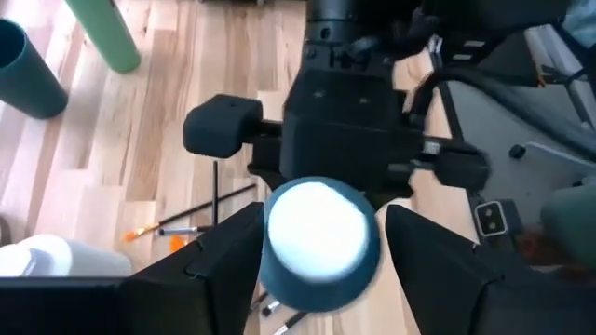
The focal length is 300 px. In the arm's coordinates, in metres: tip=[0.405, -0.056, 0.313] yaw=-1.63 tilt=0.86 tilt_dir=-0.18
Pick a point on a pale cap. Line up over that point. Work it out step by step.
Pale cap: pixel (317, 232)
Where the gripper would land: (327, 222)
Offset right in the picture ≈ -0.009 m
Offset up in the picture ≈ -0.011 m
Picture right, in the arm's axes = (cos(yaw), sin(yaw)) = (cos(-1.63), sin(-1.63)) = (-0.059, -0.998)
Picture up, in the arm's axes = (-sin(yaw), cos(yaw)) = (0.998, -0.059)
Move = offset right × picture right + offset up × picture up = -0.009 × (-0.059, -0.998) + (-0.011) × (0.998, -0.059) = (-0.010, 0.010) m
New position = tip + move = (0.405, -0.056) + (-0.010, 0.010) = (0.395, -0.046) m
Length of the move = √((-0.010)² + 0.010²) = 0.014 m
Lined up to begin with (within 0.02 m)? 0.014 < 0.02, so yes
